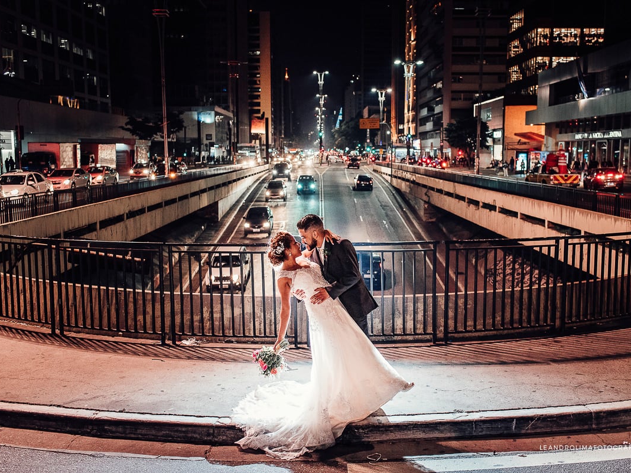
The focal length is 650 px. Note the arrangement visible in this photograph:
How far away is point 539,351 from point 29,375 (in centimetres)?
595

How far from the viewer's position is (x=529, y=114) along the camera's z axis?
2828 inches

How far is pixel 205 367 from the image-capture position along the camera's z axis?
7544mm

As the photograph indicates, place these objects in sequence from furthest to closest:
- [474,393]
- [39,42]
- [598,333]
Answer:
[39,42], [598,333], [474,393]

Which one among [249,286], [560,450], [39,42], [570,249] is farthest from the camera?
[39,42]

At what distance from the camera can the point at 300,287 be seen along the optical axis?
5882mm

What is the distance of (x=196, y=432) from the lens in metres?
5.87

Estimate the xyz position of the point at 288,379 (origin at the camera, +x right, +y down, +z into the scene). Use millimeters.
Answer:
(-287, 1537, 7014)

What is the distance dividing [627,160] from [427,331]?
48245 millimetres

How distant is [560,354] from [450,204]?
40425 millimetres

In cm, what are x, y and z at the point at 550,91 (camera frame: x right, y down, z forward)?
(2424, -1494, 6713)

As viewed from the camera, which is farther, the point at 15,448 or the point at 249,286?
the point at 249,286

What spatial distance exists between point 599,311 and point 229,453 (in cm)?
599

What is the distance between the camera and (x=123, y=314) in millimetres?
9481

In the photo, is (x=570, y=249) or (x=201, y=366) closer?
(x=201, y=366)

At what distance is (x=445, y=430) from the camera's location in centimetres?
586

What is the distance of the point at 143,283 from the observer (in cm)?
868

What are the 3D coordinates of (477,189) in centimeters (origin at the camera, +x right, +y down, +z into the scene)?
(971, -284, 3914)

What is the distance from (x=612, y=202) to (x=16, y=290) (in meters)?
18.7

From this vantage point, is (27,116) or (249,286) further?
(27,116)

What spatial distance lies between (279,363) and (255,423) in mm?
577

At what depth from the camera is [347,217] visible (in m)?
51.2

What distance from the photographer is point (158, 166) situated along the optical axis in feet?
249
